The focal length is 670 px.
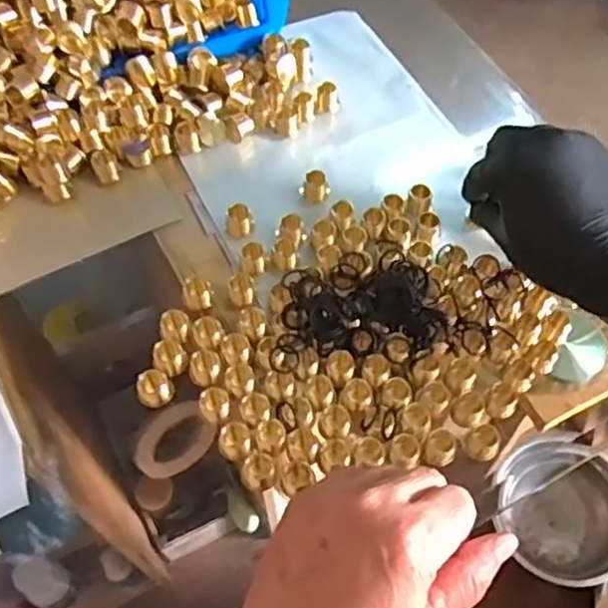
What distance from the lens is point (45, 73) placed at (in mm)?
503

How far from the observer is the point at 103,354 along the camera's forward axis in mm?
808

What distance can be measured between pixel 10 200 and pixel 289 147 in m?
0.210

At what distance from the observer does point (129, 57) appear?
21.11 inches

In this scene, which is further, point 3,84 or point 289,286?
point 3,84

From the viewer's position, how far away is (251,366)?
42.1 cm

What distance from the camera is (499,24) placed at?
138.4 cm

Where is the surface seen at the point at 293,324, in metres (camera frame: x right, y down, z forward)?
(-0.006, 0.014, 0.430)

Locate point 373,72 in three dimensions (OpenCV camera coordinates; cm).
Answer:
(6.0, -19.6, 58.0)

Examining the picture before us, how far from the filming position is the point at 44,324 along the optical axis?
832 millimetres

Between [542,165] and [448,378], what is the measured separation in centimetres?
13.8

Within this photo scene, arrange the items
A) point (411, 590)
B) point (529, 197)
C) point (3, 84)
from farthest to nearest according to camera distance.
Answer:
point (3, 84) → point (529, 197) → point (411, 590)

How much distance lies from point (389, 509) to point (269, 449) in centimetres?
12.9

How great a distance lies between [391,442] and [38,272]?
293 millimetres

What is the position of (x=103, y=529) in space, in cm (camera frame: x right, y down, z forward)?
(-16.1, 18.2, 53.3)

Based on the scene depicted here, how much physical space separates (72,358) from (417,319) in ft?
1.642

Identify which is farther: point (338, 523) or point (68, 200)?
point (68, 200)

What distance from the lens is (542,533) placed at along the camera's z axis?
83.2cm

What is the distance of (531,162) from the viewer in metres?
0.386

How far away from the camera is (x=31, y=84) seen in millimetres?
502

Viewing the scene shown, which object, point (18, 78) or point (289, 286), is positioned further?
point (18, 78)

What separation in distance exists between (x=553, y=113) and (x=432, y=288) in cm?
95.4

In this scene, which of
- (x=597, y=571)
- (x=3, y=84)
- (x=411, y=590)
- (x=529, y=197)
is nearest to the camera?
(x=411, y=590)
